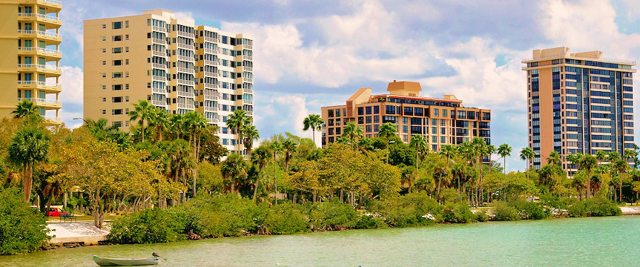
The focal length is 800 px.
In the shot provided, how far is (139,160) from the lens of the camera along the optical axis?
78331 mm

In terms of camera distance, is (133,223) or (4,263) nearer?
(4,263)

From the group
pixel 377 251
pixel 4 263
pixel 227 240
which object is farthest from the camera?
pixel 227 240

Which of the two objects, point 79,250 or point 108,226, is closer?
point 79,250

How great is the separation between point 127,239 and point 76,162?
9.30 meters

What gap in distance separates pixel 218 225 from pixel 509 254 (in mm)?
30676

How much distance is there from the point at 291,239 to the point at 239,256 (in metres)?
19.2

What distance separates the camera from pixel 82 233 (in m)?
74.1

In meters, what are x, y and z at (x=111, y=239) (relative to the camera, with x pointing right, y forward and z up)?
(-18.34, 72.56, -9.37)

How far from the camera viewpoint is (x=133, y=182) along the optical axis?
7575 centimetres

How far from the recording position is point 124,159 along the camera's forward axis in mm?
76409

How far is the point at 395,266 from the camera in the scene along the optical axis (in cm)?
5320

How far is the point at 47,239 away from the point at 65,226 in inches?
553

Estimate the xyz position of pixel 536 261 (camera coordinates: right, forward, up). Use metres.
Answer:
(15.85, 57.16, -9.38)

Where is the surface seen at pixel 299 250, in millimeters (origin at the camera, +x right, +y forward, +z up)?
(-1627, 67117, -9785)

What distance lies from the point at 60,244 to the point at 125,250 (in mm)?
6027

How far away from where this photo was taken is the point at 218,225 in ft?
265

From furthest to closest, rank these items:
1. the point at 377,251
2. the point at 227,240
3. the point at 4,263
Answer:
the point at 227,240 → the point at 377,251 → the point at 4,263

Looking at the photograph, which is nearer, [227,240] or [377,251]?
[377,251]

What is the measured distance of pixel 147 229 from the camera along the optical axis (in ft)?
243

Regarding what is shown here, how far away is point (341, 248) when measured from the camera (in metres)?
69.0

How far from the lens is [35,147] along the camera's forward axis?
77966mm

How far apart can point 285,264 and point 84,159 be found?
28.7 metres
